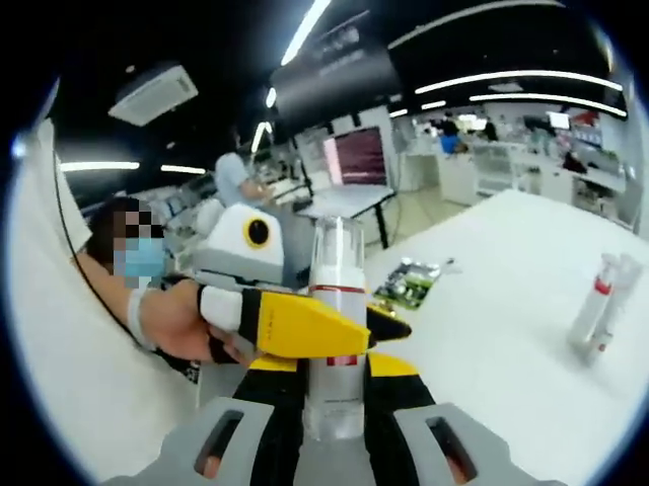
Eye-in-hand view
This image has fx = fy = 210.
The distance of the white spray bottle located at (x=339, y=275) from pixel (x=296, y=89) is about 88cm.
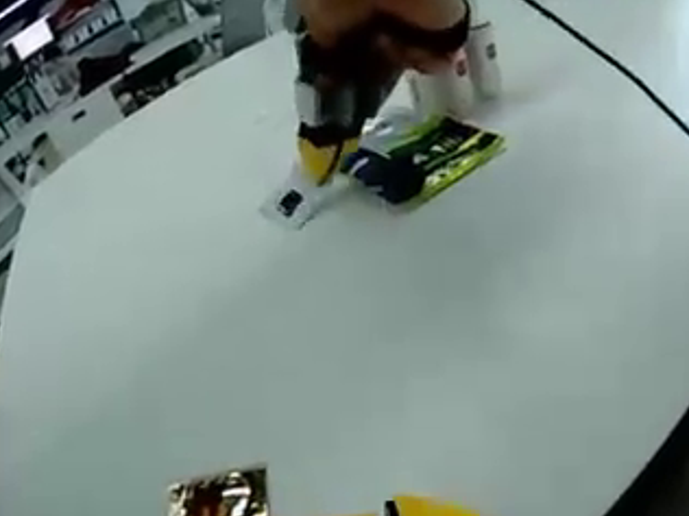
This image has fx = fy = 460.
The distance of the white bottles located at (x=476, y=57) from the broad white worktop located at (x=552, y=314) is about 28cm.
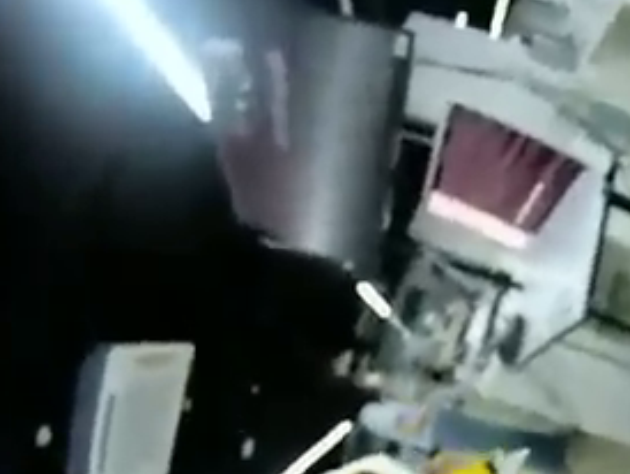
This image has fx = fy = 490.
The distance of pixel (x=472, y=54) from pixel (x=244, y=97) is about 401cm.
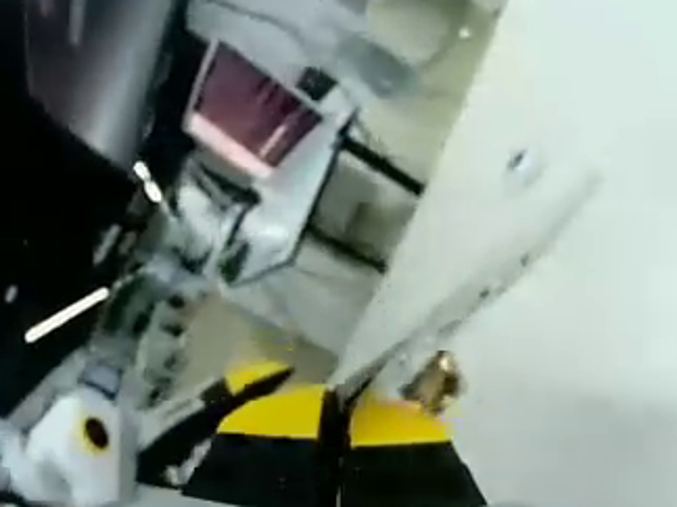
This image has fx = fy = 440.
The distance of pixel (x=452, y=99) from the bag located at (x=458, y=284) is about 262cm.
